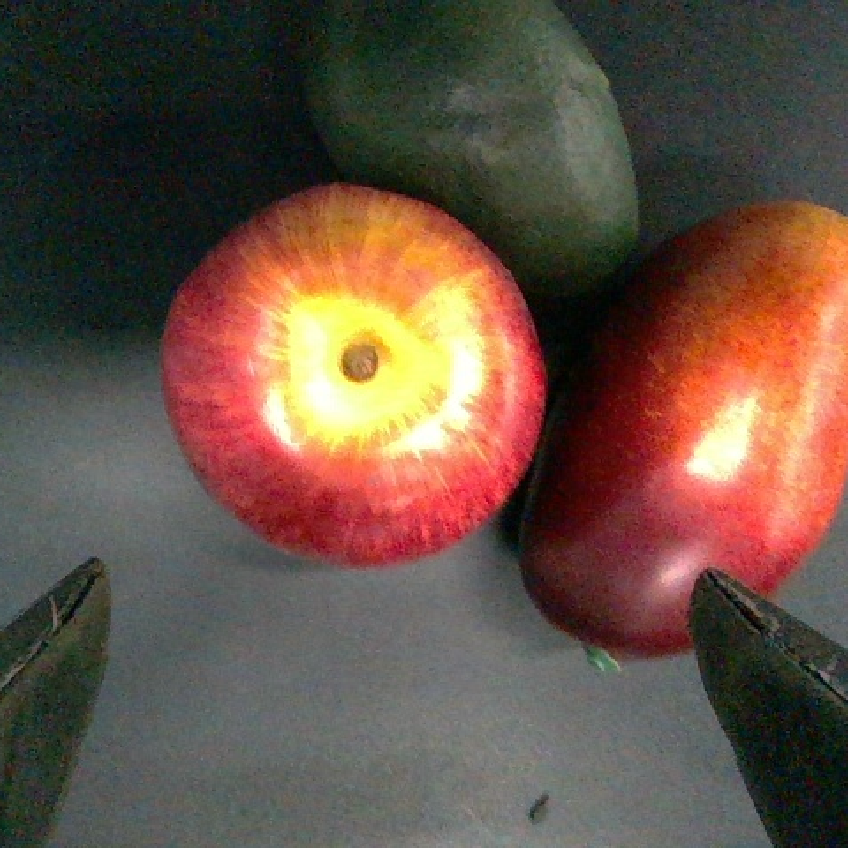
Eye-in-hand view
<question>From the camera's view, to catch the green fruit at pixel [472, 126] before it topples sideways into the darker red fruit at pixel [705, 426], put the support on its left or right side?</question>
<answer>Right.</answer>
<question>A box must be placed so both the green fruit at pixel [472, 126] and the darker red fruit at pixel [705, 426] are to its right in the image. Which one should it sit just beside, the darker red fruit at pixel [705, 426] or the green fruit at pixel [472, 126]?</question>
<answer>The green fruit.</answer>
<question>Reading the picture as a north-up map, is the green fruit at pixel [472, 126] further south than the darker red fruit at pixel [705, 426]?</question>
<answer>No.</answer>
